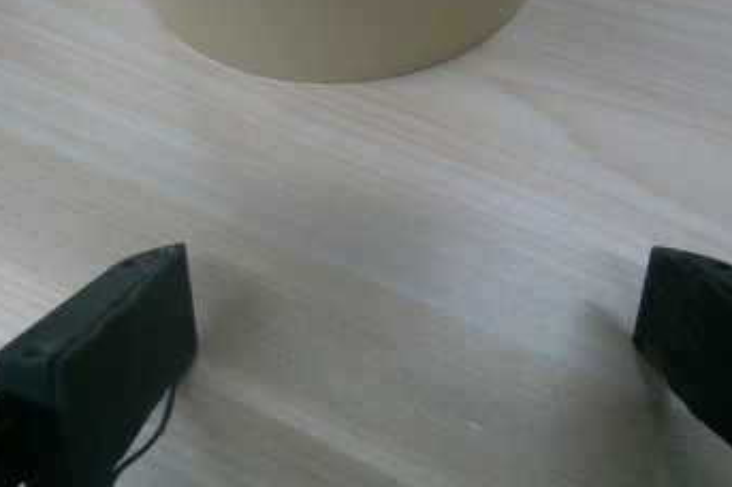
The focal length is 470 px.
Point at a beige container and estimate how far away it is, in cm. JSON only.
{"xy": [336, 24], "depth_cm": 11.2}
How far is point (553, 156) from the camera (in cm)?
11.8
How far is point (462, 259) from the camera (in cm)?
10.5
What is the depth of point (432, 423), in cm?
8.9
